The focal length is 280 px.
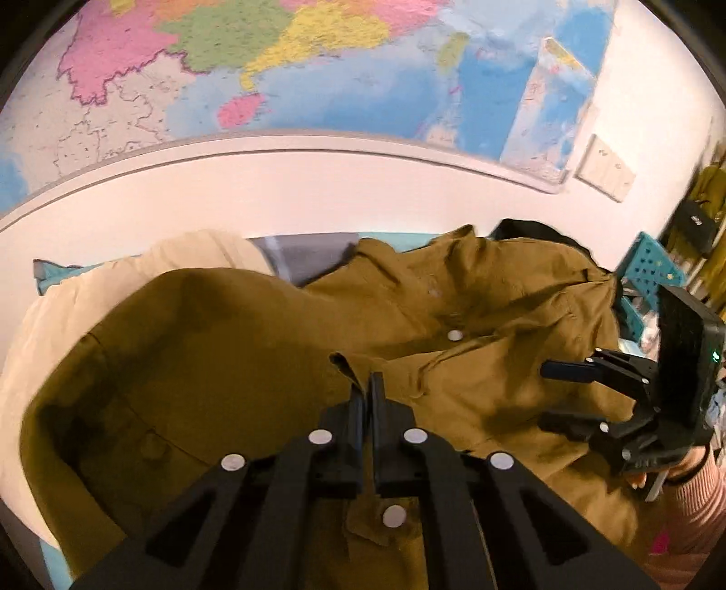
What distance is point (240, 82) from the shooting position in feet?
0.481

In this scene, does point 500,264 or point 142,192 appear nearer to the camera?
point 142,192

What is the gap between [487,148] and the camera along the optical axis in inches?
10.20

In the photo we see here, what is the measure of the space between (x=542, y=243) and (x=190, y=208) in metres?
0.395

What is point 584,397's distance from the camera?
188 millimetres

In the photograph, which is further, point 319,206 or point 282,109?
point 319,206

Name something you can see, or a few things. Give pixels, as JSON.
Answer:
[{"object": "big mustard-brown shirt", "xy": [254, 344]}]

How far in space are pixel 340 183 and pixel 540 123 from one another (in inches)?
10.35

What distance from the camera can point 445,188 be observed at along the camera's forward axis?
0.954 feet

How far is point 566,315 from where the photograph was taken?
255 mm

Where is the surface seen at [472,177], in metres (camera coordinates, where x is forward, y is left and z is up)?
(0.288, -0.127, 0.153)

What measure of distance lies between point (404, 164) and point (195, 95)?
209 mm

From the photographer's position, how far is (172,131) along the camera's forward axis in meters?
0.153

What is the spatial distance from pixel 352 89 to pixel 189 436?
0.876ft

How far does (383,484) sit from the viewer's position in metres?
0.063

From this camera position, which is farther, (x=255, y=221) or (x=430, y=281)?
(x=430, y=281)

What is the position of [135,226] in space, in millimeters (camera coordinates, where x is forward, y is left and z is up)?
(199, 227, 80)

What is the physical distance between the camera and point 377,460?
70 millimetres
